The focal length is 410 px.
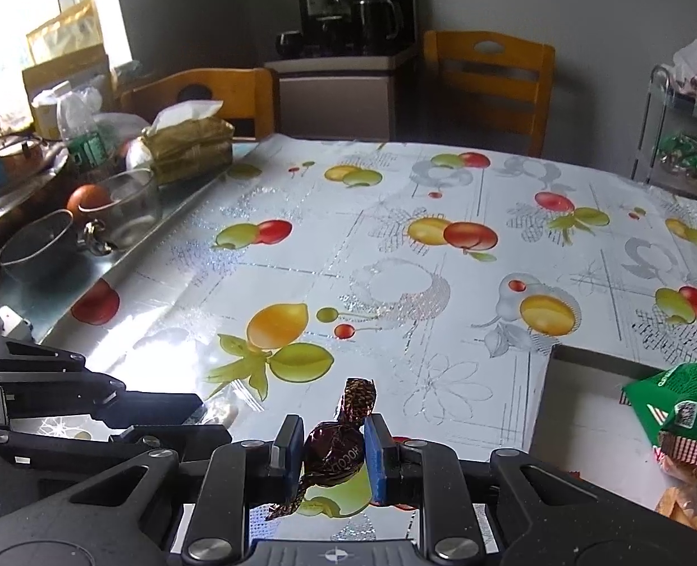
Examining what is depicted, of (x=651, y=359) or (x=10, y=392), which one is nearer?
(x=10, y=392)

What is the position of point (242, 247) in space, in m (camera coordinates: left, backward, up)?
(0.121, -0.471, 0.042)

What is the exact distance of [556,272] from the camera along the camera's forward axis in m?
0.40

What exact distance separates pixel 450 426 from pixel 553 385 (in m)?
0.09

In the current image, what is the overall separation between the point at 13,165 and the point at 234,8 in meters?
1.15

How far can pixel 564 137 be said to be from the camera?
1.29 m

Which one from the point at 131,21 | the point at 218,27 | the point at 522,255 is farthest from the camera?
the point at 218,27

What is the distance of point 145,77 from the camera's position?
1.01 metres

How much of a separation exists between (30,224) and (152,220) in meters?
0.22

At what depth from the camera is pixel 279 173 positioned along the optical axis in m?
0.62

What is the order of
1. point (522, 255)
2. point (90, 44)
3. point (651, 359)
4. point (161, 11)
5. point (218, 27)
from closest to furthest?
point (651, 359) → point (522, 255) → point (90, 44) → point (161, 11) → point (218, 27)

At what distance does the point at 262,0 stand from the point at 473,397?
1.64 metres

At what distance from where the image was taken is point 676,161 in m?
1.03

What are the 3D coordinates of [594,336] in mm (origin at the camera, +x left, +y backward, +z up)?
(-219, -325, -42)

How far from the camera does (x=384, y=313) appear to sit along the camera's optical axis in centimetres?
36.9

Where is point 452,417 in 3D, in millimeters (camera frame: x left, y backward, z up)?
(-74, -279, -94)

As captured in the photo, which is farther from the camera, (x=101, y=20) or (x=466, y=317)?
(x=101, y=20)

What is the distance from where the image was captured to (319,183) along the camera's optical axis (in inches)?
22.89

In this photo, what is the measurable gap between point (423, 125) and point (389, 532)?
137.8cm

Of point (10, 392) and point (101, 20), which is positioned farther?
point (101, 20)

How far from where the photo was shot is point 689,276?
0.38 meters

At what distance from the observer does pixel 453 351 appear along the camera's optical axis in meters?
0.33

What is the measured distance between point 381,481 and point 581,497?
1.87 inches
